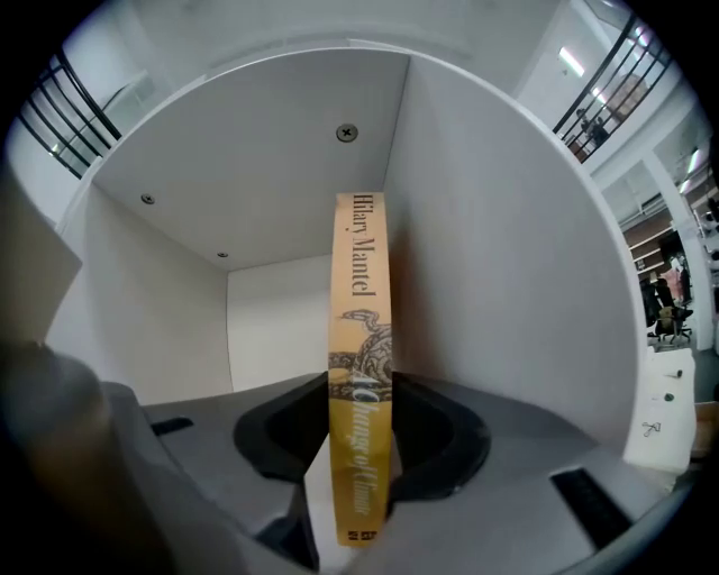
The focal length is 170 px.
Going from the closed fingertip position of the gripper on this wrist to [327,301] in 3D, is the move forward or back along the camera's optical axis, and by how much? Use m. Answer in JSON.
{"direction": "forward", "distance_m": 0.142}

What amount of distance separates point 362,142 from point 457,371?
15.9cm

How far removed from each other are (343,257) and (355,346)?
50 millimetres

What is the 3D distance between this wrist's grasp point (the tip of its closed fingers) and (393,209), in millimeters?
123

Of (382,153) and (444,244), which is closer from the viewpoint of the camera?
(444,244)

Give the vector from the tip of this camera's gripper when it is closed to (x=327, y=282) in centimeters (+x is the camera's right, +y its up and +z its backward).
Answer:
(-4.4, 6.2, -14.9)

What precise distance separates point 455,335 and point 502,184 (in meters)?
0.067

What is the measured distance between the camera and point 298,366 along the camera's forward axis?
0.221 meters

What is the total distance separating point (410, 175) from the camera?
9.4cm

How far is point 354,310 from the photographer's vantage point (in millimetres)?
92

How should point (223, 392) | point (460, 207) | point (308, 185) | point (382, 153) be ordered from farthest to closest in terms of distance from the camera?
point (223, 392) → point (308, 185) → point (382, 153) → point (460, 207)

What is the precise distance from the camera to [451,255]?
7.4cm

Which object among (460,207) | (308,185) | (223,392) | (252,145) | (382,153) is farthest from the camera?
(223,392)

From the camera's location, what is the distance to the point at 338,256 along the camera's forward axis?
9.5cm

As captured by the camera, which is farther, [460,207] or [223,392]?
[223,392]

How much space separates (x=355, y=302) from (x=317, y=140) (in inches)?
4.52

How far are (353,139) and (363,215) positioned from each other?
61mm

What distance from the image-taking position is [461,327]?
7.2 centimetres

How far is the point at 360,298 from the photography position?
93 millimetres

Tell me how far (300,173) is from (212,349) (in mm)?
255

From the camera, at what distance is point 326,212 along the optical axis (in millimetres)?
173

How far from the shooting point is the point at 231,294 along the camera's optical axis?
9.47 inches

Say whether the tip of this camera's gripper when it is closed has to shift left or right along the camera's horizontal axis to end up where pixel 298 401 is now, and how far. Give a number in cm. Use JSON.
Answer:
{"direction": "left", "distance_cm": 2.0}

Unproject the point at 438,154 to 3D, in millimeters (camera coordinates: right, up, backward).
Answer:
(37, 63, -64)

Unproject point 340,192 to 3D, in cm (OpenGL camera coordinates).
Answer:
(-1.9, 9.0, -14.7)

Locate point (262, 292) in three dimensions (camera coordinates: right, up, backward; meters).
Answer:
(-0.156, -0.007, -0.246)
